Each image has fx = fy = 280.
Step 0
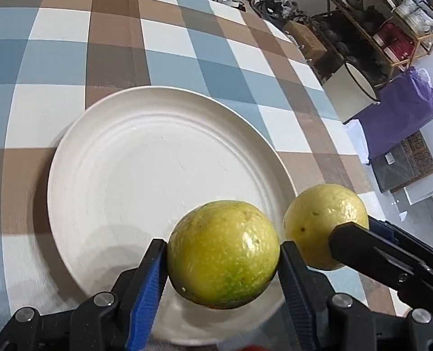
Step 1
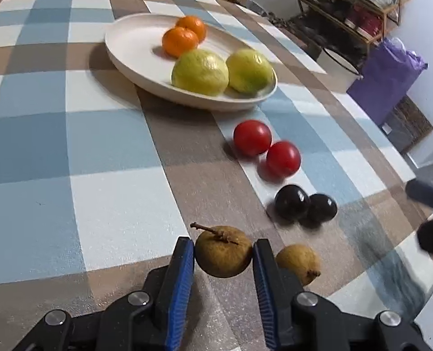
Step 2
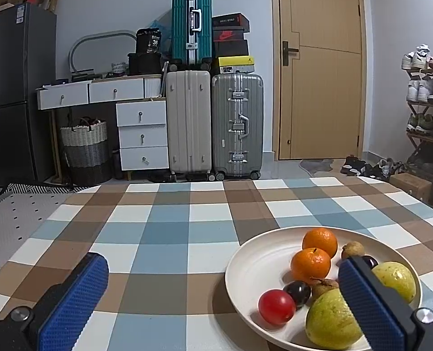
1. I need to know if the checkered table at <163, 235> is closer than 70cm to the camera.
yes
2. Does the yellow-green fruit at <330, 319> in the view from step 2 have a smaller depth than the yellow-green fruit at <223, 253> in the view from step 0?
no
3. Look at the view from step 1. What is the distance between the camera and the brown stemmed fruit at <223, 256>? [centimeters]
11.6cm
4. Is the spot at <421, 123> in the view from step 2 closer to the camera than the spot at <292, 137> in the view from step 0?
no
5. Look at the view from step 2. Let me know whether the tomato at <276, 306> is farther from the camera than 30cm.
no
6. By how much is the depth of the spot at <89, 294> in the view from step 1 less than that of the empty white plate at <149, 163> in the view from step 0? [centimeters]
8.6cm
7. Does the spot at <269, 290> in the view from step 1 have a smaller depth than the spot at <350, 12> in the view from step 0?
yes
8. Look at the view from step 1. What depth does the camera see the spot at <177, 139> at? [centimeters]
21.8cm
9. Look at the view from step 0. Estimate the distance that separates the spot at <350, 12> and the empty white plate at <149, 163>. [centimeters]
161.4cm
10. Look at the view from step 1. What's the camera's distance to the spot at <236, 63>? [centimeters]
26.4cm
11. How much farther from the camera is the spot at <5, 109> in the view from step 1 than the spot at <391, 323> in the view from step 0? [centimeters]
10.4cm
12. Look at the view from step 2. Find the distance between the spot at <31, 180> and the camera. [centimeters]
181.6cm
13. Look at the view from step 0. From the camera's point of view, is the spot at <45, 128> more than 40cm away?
no
